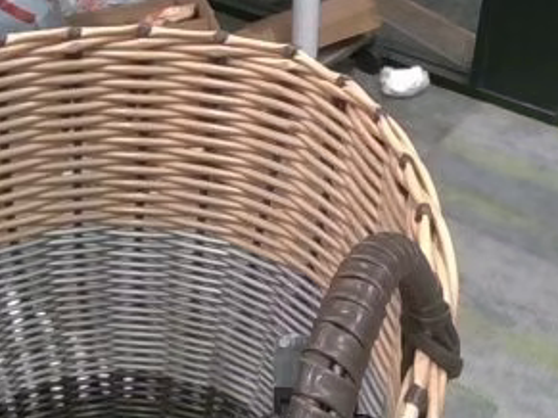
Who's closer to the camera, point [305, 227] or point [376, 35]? Of point [305, 227] and point [376, 35], nearest the camera position is point [305, 227].
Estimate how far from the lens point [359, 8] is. Point [359, 8] is at a depth of 6.1 feet.
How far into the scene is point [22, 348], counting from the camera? Point [22, 348] appears at a camera distance of 1.4 feet.
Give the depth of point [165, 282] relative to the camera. In camera coordinates, point [165, 282] has a depth of 1.5 feet.
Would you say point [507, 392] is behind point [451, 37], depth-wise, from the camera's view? no
